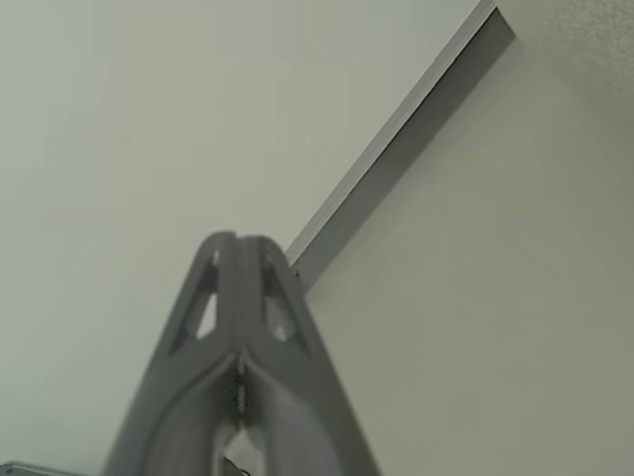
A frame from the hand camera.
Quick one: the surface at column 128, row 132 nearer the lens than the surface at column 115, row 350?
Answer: yes
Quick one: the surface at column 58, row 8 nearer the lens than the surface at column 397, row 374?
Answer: yes
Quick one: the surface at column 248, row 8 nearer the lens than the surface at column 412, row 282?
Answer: yes
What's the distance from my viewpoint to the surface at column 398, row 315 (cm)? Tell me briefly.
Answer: 72.3 cm from the camera.
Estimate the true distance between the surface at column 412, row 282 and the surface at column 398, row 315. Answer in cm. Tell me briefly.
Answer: Looks like 3.7 cm.
